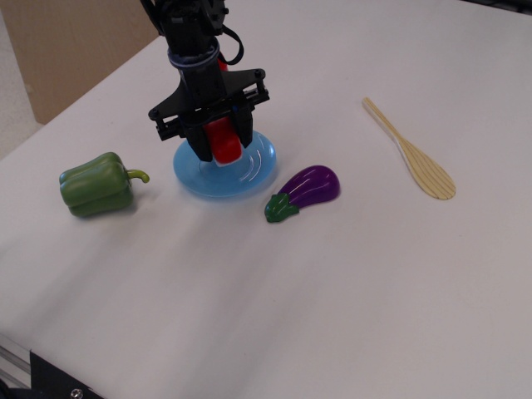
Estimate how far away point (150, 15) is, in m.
0.356
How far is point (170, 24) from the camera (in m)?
0.357
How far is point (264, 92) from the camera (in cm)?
44.1
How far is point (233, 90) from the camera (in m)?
0.422
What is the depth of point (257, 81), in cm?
42.5
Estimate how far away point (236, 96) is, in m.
0.433
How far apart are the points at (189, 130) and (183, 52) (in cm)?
7.1
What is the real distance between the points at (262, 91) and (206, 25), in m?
0.090
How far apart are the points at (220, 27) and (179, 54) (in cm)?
3.7
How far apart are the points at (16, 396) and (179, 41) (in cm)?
25.1
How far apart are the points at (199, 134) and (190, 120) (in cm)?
1.4
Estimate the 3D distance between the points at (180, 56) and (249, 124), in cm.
9.4
